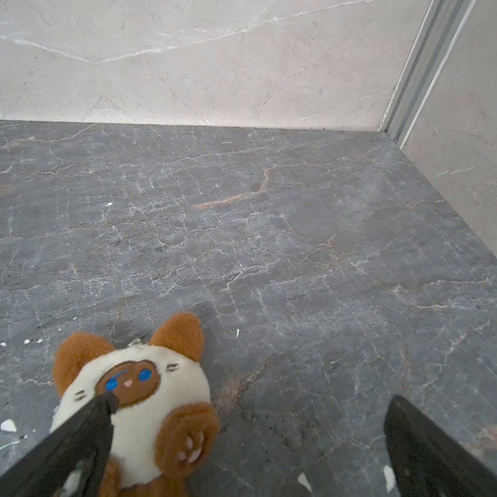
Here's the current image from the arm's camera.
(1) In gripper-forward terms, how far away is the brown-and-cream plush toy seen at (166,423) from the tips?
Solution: approx. 0.6 inches
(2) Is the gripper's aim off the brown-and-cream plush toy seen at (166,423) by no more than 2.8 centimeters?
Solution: no
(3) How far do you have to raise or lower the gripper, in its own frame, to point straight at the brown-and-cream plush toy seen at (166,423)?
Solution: down 1.3 inches
